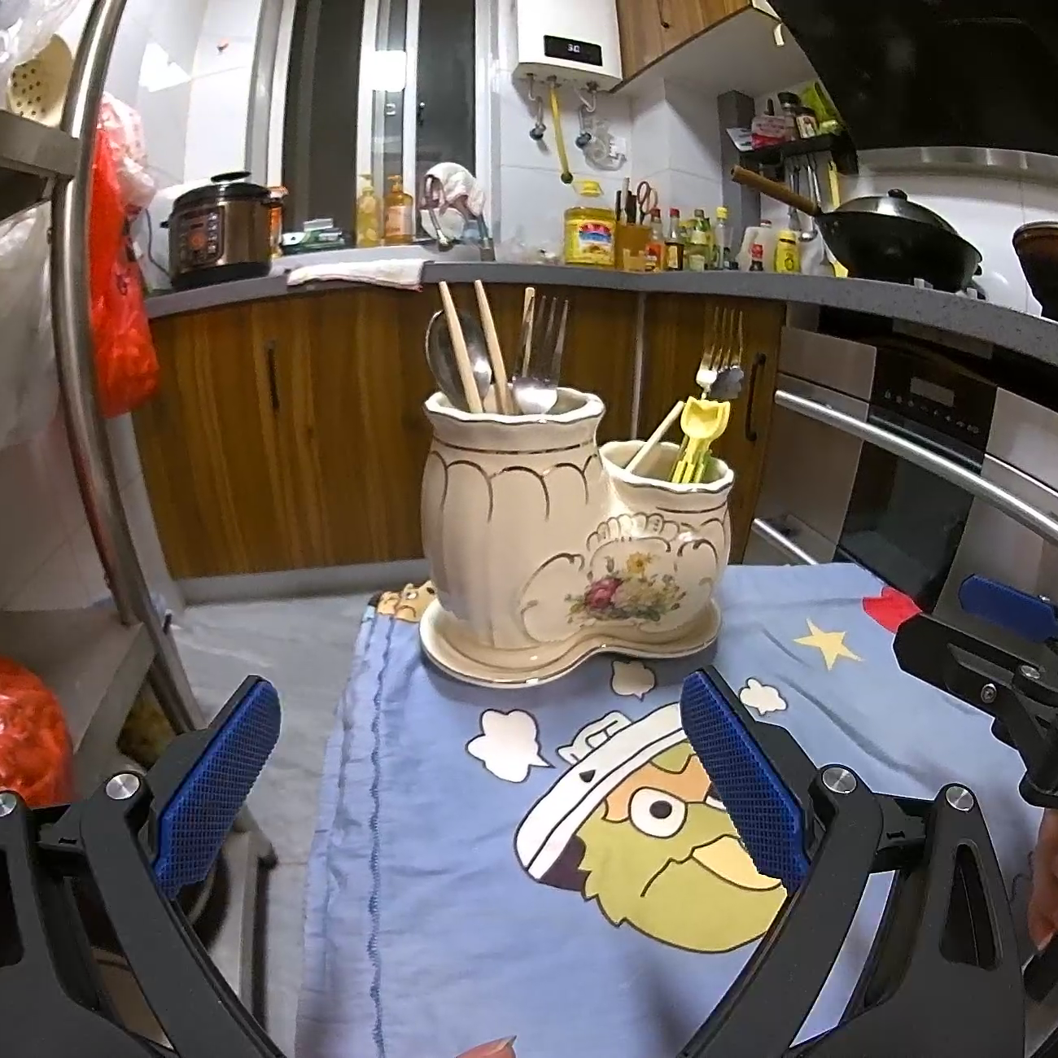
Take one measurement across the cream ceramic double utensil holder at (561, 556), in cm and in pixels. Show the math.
Physical span ≈ 14.4 cm
Edge pixels: (575, 666), (579, 391)
Span in the image = √((579 - 575)² + (666 - 391)²) = 275 px
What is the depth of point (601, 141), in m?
1.274
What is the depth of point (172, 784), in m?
0.065
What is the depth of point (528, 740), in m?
0.237
